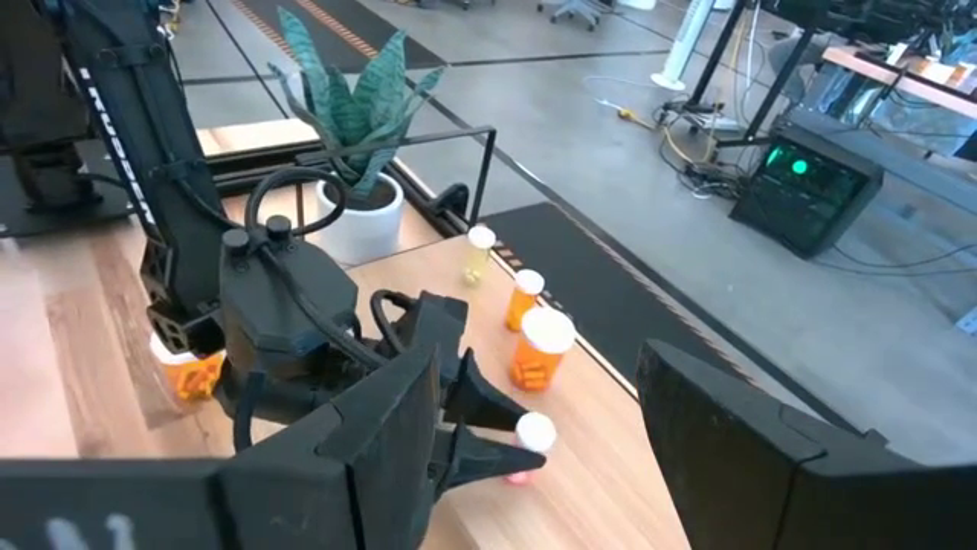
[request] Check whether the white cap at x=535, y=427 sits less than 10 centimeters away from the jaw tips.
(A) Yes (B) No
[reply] B
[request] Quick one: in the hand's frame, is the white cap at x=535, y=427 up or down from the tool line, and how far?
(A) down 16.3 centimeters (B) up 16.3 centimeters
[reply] A
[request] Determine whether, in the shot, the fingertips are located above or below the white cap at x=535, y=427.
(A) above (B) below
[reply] A
